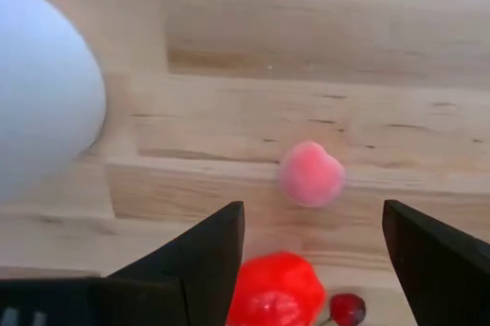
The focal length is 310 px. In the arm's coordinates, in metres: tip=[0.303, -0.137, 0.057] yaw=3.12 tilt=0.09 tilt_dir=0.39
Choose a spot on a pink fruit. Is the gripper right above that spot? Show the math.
Pink fruit: at (313, 172)
Going straight down, the gripper lands at: (317, 161)
Offset right in the picture ≈ -0.002 m
Offset up in the picture ≈ -0.005 m
Picture right, in the arm's axes = (cos(yaw), sin(yaw)) = (cos(3.12), sin(3.12)) = (-1.000, 0.022)
Picture up, in the arm's axes = (-sin(yaw), cos(yaw)) = (-0.022, -1.000)
Move = offset right × picture right + offset up × picture up = -0.002 × (-1.000, 0.022) + (-0.005) × (-0.022, -1.000) = (0.002, 0.005) m
New position = tip + move = (0.303, -0.137) + (0.002, 0.005) = (0.305, -0.132) m
Distance to move = √(0.002² + 0.005²) = 0.005 m
Lined up (within 0.02 m)? 0.005 < 0.02, so yes
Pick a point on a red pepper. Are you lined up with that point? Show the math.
Red pepper: at (279, 292)
Going straight down, the gripper lands at: (317, 161)
Offset right in the picture ≈ -0.018 m
Offset up in the picture ≈ -0.064 m
Picture right, in the arm's axes = (cos(yaw), sin(yaw)) = (cos(3.12), sin(3.12)) = (-1.000, 0.022)
Picture up, in the arm's axes = (-sin(yaw), cos(yaw)) = (-0.022, -1.000)
Move = offset right × picture right + offset up × picture up = -0.018 × (-1.000, 0.022) + (-0.064) × (-0.022, -1.000) = (0.019, 0.064) m
New position = tip + move = (0.303, -0.137) + (0.019, 0.064) = (0.322, -0.073) m
Distance to move = √(0.019² + 0.064²) = 0.067 m
Lined up (within 0.02 m)? 0.067 ≥ 0.02, so no
